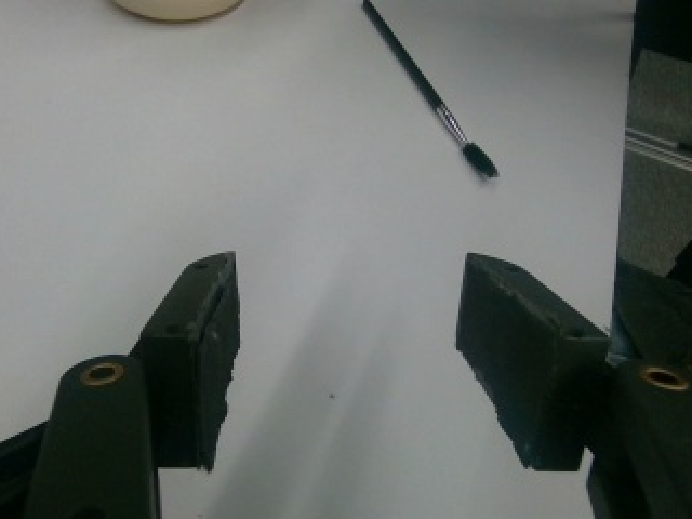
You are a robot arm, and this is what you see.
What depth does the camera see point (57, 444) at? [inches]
2.1
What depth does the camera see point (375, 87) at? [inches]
11.0
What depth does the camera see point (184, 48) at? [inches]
10.9
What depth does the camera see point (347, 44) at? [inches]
11.8
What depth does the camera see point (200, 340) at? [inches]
2.8
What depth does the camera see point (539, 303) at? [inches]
3.2
